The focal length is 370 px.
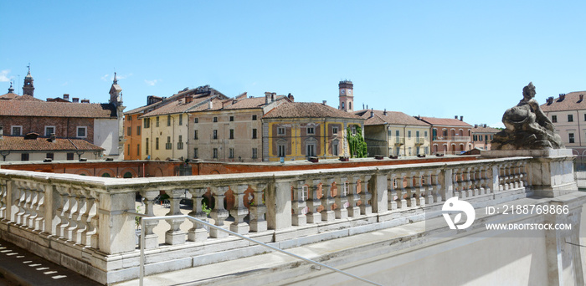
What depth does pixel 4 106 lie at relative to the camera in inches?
1598

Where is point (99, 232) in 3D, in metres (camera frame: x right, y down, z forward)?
(-1.85, 0.85, 3.53)

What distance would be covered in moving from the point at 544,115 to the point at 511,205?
3.43m

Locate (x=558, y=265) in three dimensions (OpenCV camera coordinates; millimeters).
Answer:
(5932, 2737, 8266)

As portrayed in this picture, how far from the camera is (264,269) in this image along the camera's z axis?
365 centimetres

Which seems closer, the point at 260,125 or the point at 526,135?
the point at 526,135

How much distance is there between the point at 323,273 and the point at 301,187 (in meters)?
1.13

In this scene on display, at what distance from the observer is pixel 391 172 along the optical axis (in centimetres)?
586

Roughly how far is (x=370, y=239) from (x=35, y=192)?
4.35 m

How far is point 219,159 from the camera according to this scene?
5172 centimetres

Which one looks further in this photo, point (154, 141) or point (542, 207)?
point (154, 141)

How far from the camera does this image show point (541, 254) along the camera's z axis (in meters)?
8.17

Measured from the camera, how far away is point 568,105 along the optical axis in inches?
2352

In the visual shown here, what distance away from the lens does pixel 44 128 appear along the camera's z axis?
41.2 metres

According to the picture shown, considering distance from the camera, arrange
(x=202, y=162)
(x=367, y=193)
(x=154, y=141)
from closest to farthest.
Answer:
1. (x=367, y=193)
2. (x=202, y=162)
3. (x=154, y=141)

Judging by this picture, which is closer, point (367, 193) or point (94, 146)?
point (367, 193)

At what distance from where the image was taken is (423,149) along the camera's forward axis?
68.3m

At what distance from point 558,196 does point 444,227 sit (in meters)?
5.26

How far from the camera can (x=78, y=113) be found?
43.1 meters

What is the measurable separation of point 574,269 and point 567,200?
1923mm

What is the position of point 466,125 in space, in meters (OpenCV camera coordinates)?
(35.21, -3.65, 75.06)

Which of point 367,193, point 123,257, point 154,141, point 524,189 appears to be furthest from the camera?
point 154,141

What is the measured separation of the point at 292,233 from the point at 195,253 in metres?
1.26
